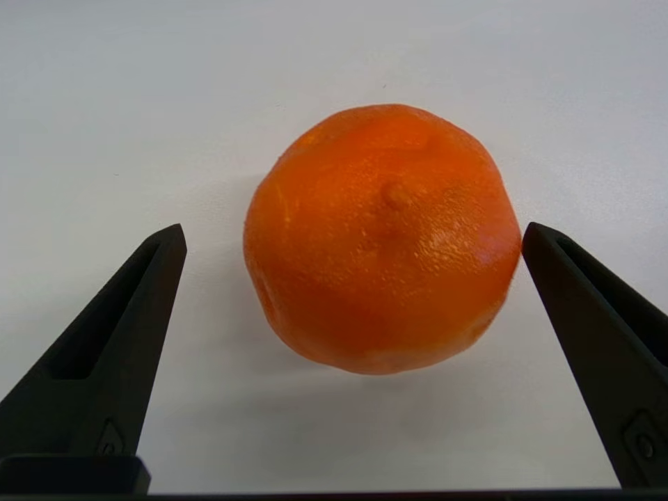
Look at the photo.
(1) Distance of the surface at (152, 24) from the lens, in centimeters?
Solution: About 17.6 centimeters.
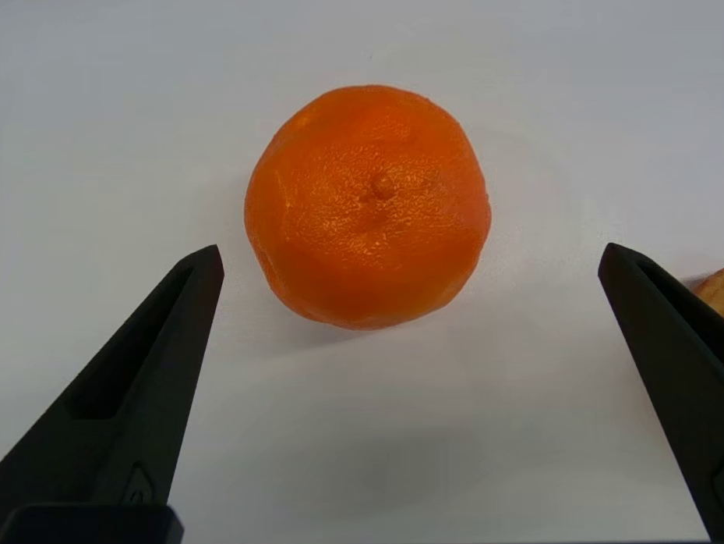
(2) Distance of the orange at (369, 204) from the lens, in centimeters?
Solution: About 13.0 centimeters.
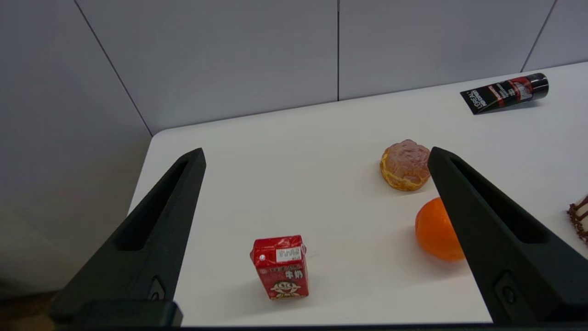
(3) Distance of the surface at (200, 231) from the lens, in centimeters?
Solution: About 43.3 centimeters.
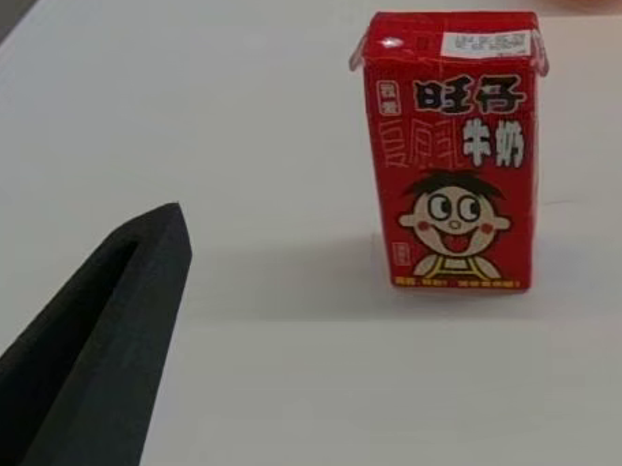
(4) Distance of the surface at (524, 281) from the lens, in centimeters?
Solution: About 28.3 centimeters.
